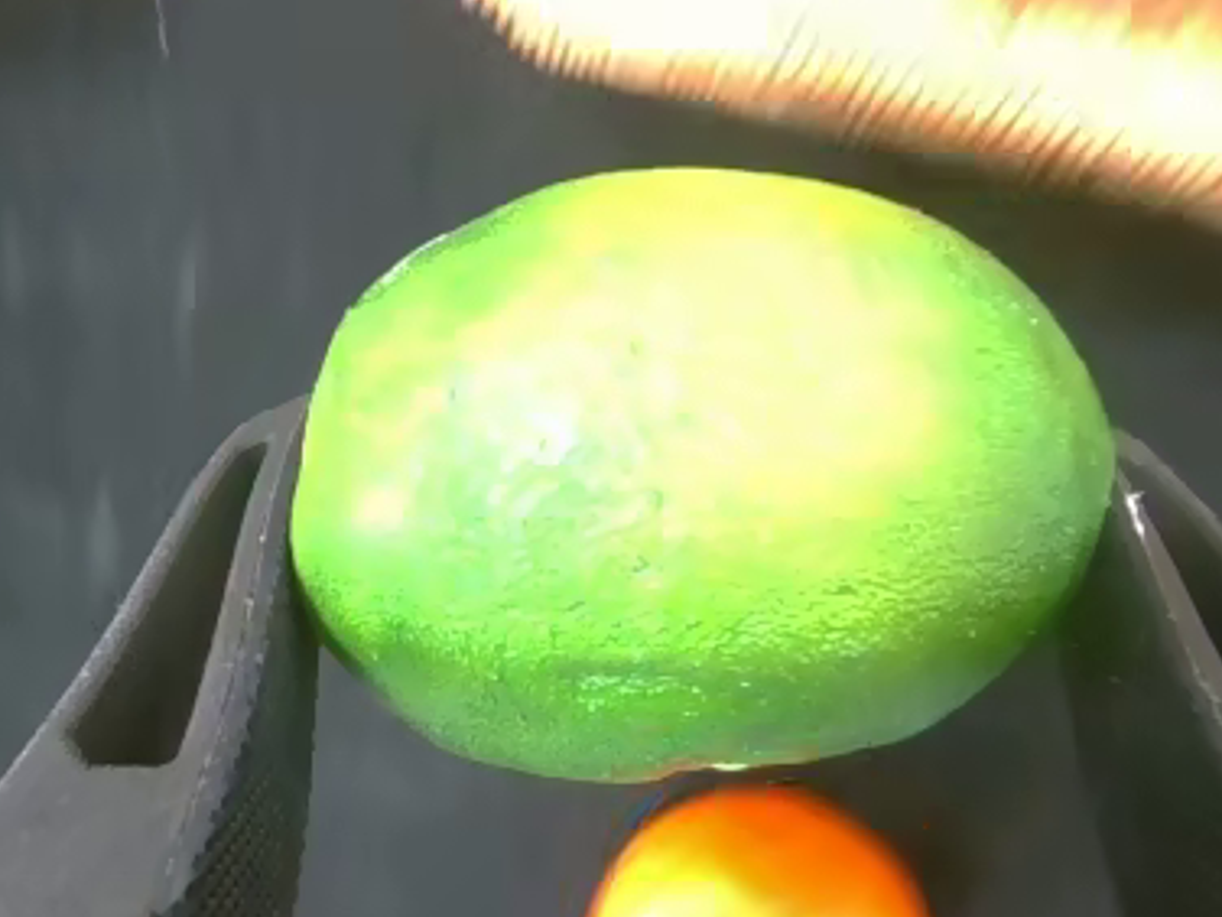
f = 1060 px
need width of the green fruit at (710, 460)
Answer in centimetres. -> 7.6 centimetres
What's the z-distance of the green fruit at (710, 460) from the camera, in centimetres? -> 8.3 centimetres
